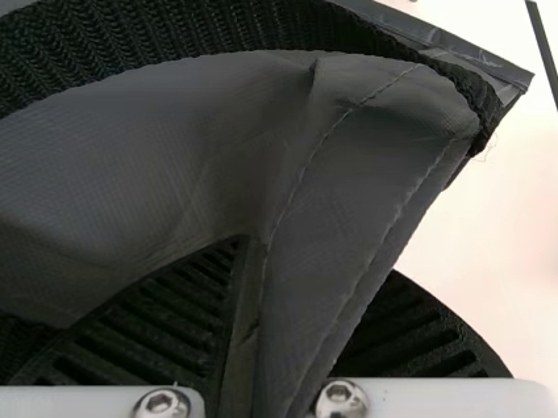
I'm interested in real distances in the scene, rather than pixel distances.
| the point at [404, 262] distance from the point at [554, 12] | 37.3 centimeters |
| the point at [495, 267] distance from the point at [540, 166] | 12.6 centimeters |
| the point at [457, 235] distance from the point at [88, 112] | 31.0 centimeters |
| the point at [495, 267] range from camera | 42.9 centimeters |
